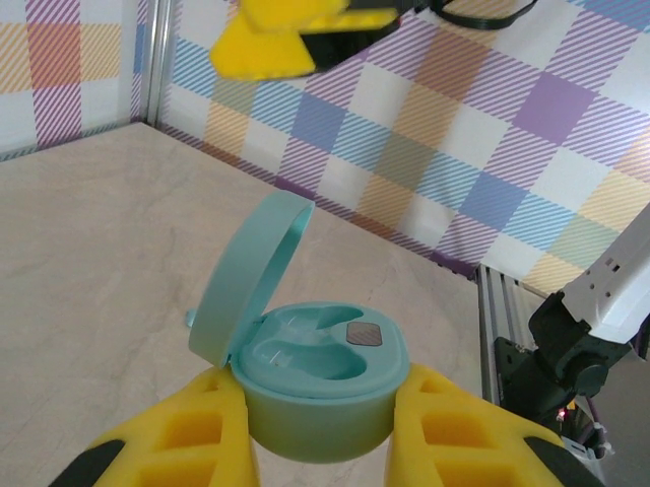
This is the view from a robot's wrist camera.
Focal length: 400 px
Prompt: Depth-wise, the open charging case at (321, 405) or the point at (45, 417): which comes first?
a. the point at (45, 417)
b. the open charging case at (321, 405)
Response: b.

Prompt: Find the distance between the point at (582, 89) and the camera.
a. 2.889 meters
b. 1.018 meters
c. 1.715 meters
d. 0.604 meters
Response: d.

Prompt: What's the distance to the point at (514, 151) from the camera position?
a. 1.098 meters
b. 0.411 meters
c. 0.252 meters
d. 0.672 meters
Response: d.

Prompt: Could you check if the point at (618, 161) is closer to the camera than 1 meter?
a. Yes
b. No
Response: a.

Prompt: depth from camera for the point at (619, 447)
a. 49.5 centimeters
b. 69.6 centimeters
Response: a.

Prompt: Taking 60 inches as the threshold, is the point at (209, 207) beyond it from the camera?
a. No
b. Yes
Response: a.

